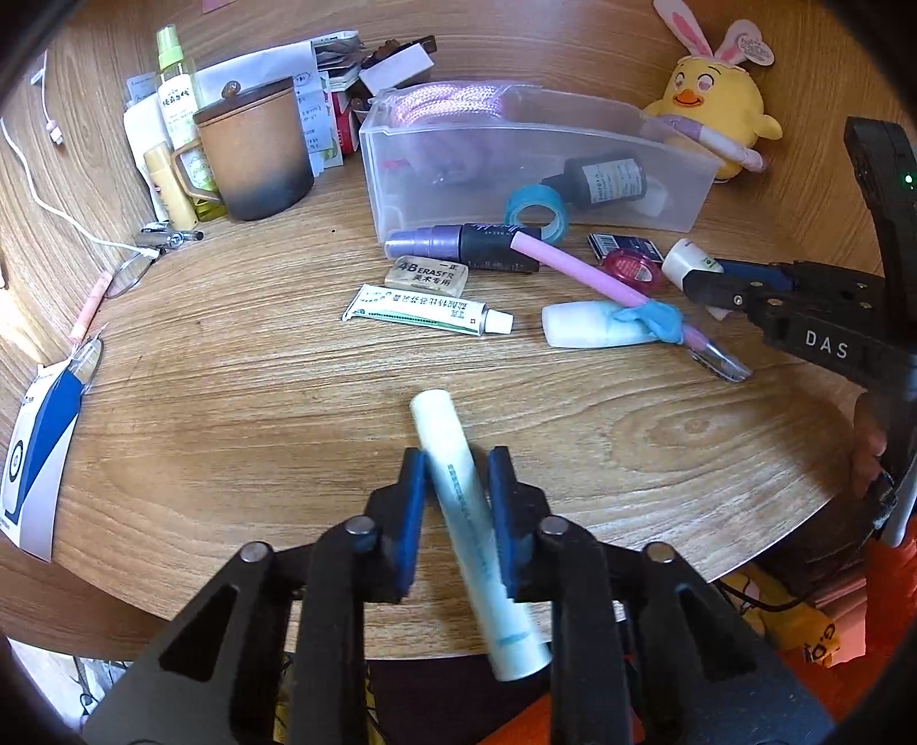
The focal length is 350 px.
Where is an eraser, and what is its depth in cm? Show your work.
Position in the image: (426, 274)
Edges: (389, 270), (466, 282)
Span in pixels = sqrt((466 - 389)^2 + (282 - 270)^2) = 78 px
Real span: about 4.2 cm
Distance = focal length * real span / span in pixels = 350 * 4.2 / 78 = 18.8 cm
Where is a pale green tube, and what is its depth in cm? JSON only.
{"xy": [458, 504], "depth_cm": 11.0}
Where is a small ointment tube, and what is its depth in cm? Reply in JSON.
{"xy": [423, 312], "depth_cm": 16.1}
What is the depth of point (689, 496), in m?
0.117
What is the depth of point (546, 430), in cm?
13.8
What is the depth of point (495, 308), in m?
0.178
